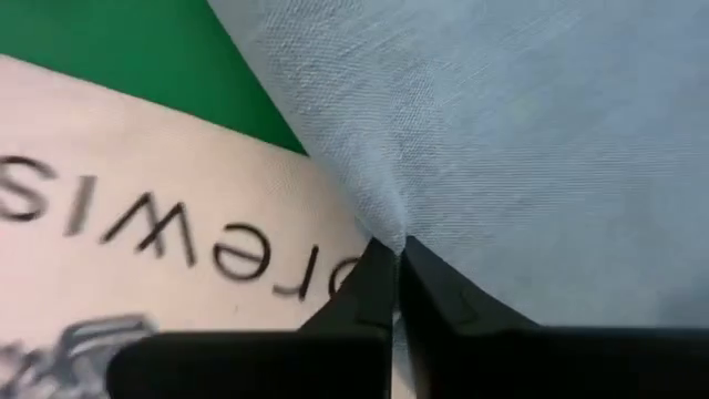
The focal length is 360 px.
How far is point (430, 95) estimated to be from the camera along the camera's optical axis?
4.80 inches

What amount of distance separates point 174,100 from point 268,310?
7.6 cm

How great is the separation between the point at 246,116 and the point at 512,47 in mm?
95

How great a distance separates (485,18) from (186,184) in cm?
11.5

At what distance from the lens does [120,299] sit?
0.377 feet

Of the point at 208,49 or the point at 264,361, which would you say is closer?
the point at 264,361

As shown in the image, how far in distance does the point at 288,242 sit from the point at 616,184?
0.13 metres

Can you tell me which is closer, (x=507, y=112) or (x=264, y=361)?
(x=264, y=361)

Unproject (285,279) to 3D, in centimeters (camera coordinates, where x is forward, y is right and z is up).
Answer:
(12.4, -2.3, -2.8)

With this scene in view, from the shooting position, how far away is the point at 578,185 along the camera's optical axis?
0.14 meters

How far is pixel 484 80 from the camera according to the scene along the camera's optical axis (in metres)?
0.12

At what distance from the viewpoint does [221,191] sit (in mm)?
119

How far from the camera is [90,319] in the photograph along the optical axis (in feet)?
0.37

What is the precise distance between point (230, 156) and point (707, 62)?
7.32 inches

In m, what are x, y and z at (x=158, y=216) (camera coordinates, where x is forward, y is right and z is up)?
(0.115, -0.062, -0.006)

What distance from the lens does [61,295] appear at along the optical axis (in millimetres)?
112

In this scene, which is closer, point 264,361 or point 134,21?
point 264,361

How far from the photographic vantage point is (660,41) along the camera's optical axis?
0.449ft

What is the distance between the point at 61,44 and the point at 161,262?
0.07 m

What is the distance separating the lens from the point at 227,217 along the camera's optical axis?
0.12m

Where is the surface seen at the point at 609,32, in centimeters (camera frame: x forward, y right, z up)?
(13.2, 9.6, 6.2)
